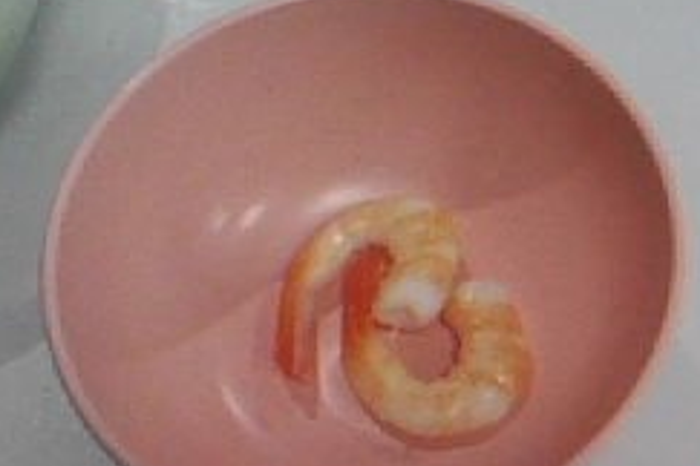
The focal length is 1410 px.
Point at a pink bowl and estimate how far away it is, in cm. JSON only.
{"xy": [315, 102], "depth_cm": 34.2}
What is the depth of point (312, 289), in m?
0.345
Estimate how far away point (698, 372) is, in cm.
34.7
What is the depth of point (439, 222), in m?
0.347
